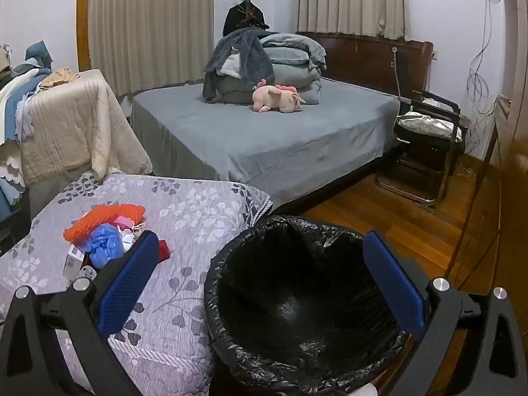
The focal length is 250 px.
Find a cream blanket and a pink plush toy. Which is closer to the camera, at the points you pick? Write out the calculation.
Cream blanket: at (80, 125), depth ≈ 63.3 cm
Pink plush toy: at (284, 97), depth ≈ 137.4 cm
Depths: 63.3 < 137.4
Closer: cream blanket
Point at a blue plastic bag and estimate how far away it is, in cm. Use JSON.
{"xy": [103, 245], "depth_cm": 34.8}
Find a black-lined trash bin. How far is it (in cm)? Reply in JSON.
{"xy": [302, 324], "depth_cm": 41.8}
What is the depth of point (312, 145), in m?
1.150
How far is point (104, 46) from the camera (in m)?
1.929
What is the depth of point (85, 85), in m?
0.598
